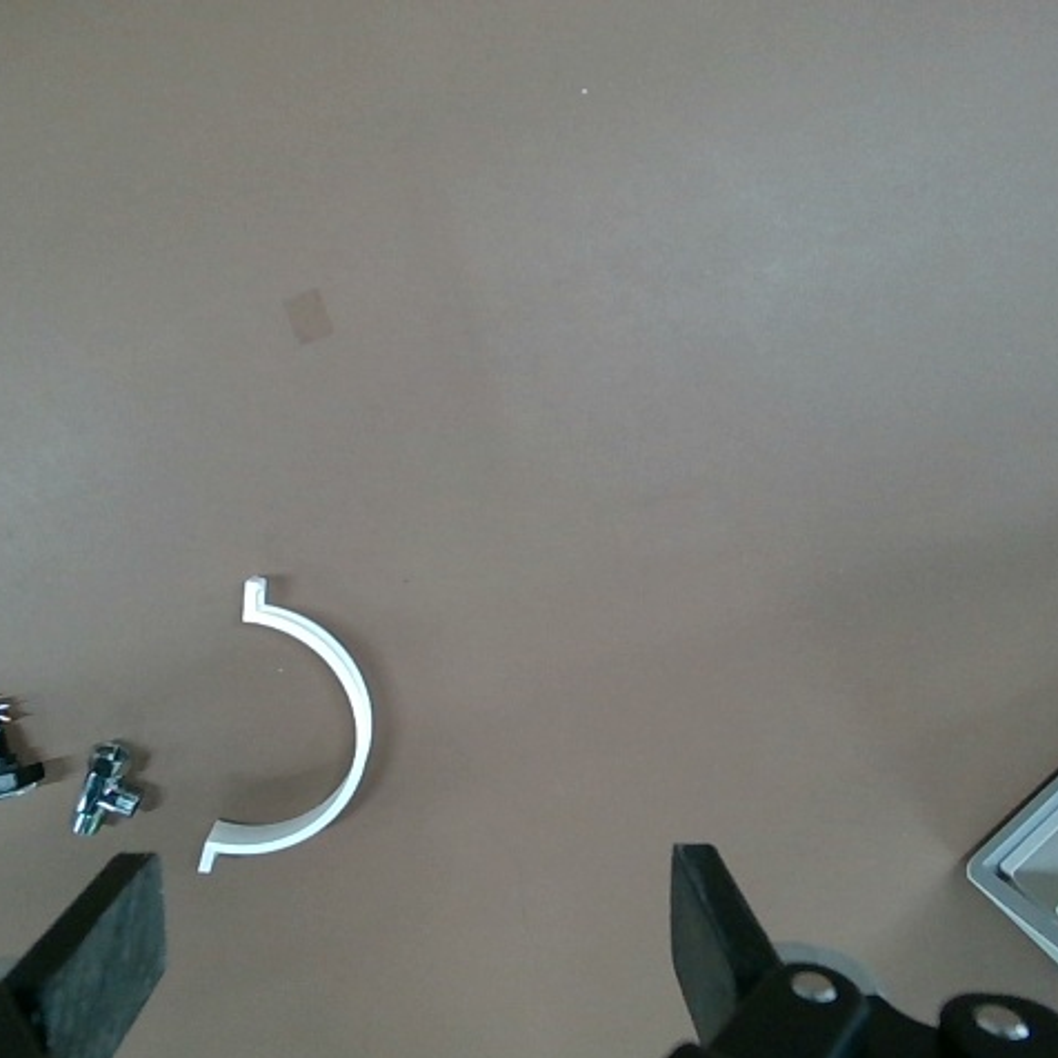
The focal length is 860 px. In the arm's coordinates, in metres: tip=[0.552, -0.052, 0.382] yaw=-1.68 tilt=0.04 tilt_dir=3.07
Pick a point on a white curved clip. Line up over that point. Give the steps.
White curved clip: at (234, 839)
Where the gripper would land: (459, 564)
Gap right in the picture ≈ -0.149 m
Gap up in the picture ≈ -0.173 m
Picture right, in the arm's axes = (cos(yaw), sin(yaw)) = (cos(-1.68), sin(-1.68)) = (-0.109, -0.994)
Picture up, in the arm's axes = (-sin(yaw), cos(yaw)) = (0.994, -0.109)
Move = gap right · picture right + gap up · picture up = -0.149 · (-0.109, -0.994) + (-0.173) · (0.994, -0.109) = (-0.156, 0.167) m
Target = tip + move = (0.552, -0.052) + (-0.156, 0.167) = (0.396, 0.115) m
Distance to move = √((-0.156)² + 0.167²) = 0.229 m
Already lined up (within 0.02 m)? 0.229 ≥ 0.02, so no
